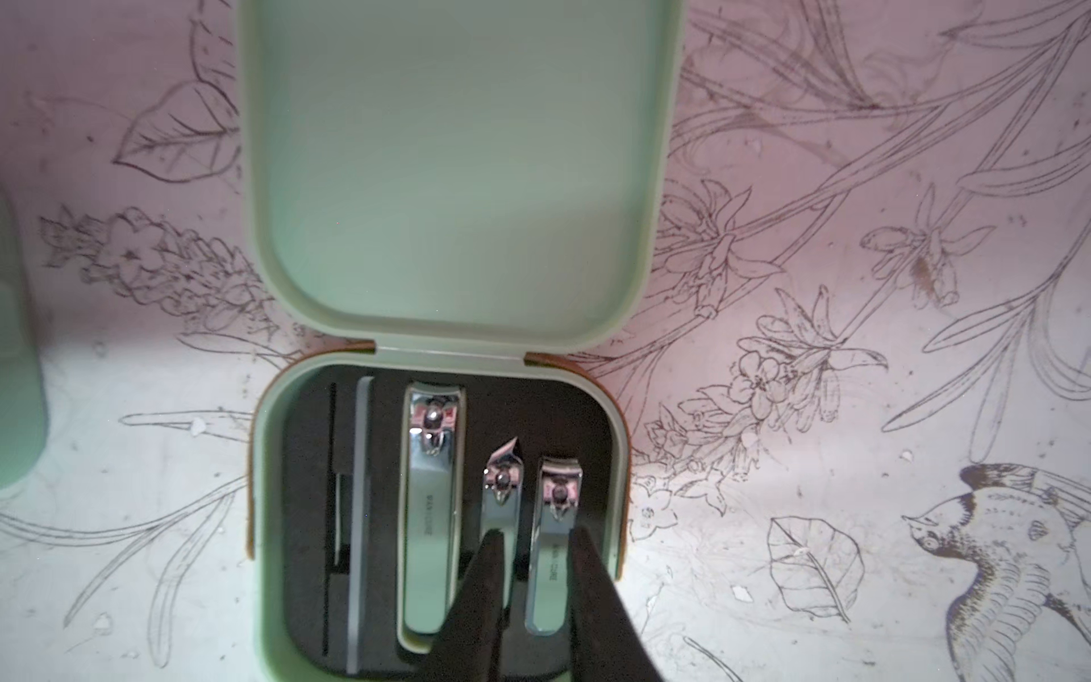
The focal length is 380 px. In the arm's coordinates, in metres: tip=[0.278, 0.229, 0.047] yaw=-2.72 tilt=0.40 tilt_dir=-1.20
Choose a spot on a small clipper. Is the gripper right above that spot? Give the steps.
Small clipper: pixel (562, 474)
Going straight down, the gripper lands at: (538, 503)
Offset right in the picture ≈ 0.007 m
Offset up in the picture ≈ 0.009 m
Picture right, in the arm's axes = (cos(yaw), sin(yaw)) = (cos(-2.72), sin(-2.72)) = (-0.912, -0.409)
Picture up, in the arm's axes = (-sin(yaw), cos(yaw)) = (0.409, -0.912)
Move = offset right × picture right + offset up × picture up = 0.007 × (-0.912, -0.409) + 0.009 × (0.409, -0.912) = (-0.003, -0.011) m
Goal = tip + move = (0.278, 0.229) + (-0.003, -0.011) = (0.275, 0.218) m
Distance to move = √((-0.003)² + (-0.011)²) = 0.011 m
Lined up (within 0.02 m)? 0.011 < 0.02, so yes
